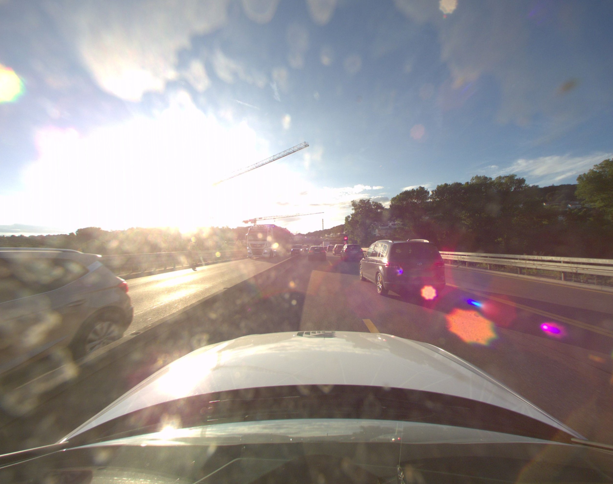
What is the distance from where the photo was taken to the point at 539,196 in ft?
245

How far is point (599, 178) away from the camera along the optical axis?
64.2m

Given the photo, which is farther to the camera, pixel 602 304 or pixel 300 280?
pixel 300 280

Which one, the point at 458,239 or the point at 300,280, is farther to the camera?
the point at 458,239

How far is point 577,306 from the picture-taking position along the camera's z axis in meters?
5.32

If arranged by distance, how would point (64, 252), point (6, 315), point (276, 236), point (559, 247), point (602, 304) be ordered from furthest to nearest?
point (559, 247)
point (276, 236)
point (602, 304)
point (64, 252)
point (6, 315)

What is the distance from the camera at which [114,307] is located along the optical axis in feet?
10.7

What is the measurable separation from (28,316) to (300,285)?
6.91 meters

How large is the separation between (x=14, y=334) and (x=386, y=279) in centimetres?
629

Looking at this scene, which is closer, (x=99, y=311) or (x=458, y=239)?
(x=99, y=311)

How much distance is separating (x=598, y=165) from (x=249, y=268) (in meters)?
106

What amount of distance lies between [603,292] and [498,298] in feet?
12.3

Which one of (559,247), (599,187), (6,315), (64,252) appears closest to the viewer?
(6,315)

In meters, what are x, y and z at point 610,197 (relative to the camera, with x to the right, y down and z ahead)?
(86.14, -12.42, 64.37)

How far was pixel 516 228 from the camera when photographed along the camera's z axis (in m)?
72.2

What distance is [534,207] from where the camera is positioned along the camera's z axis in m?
75.2

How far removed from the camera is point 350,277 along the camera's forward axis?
34.2ft

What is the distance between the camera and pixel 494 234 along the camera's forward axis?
242 feet

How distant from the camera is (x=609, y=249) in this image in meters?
56.3

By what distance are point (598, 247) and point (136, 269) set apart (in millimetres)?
90010

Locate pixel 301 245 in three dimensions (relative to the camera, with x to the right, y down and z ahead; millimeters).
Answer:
(-800, 509, 38438)

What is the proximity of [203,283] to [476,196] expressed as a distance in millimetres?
91936

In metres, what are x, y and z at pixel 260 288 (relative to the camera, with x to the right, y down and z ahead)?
(-1.47, 1.45, 7.54)
